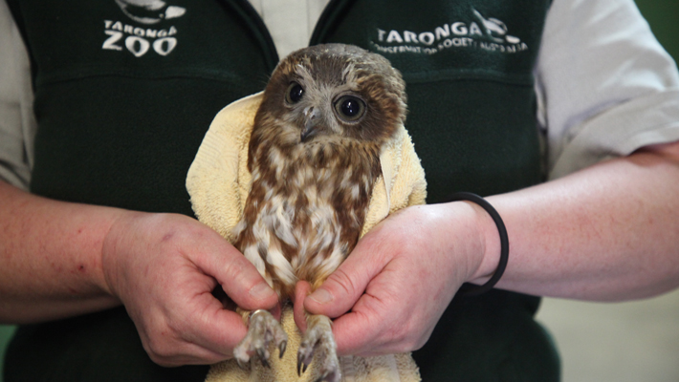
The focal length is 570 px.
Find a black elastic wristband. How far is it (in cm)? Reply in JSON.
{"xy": [502, 243], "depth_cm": 34.7}
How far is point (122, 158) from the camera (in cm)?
36.4
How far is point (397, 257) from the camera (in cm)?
30.6
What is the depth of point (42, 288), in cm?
35.5
